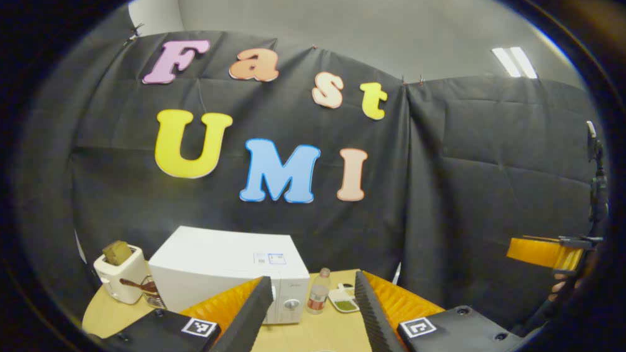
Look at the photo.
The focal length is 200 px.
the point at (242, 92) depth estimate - 86.7 centimetres
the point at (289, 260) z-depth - 55.2 centimetres
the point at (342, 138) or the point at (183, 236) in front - The point at (183, 236)
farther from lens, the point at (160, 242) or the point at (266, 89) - The point at (266, 89)
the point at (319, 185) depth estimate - 105.9 centimetres
